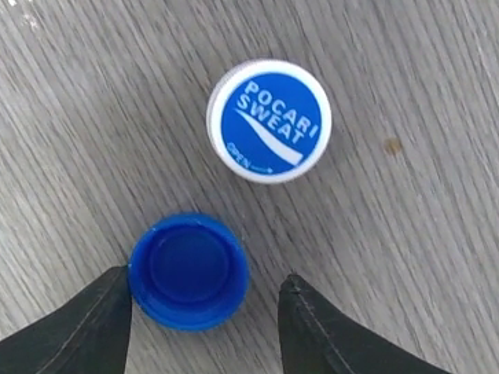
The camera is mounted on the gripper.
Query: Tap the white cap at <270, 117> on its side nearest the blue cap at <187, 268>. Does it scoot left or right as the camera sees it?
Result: right
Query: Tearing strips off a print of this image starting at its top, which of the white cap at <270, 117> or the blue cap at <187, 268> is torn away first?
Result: the white cap
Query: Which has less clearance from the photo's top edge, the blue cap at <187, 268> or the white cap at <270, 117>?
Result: the white cap
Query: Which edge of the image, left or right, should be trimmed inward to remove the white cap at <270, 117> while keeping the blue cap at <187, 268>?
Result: right
